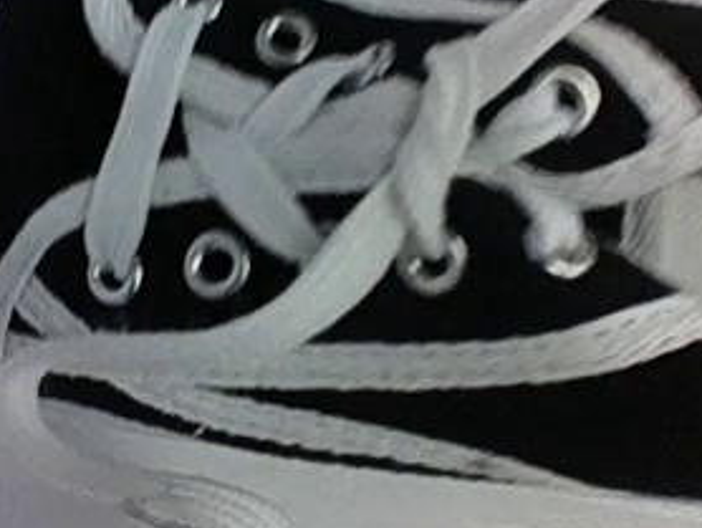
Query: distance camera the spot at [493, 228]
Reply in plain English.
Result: Around 3.7 in.
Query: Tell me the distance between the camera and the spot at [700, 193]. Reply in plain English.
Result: Depth: 5.3 in.
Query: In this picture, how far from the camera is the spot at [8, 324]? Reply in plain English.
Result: The depth is 4.7 in.
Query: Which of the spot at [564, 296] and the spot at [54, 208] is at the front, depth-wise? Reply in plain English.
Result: The nearer one is the spot at [564, 296].
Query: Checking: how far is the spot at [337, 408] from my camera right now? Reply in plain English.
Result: The camera is 4.2 in from the spot at [337, 408].
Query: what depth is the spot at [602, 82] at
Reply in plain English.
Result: Approximately 3.8 in.
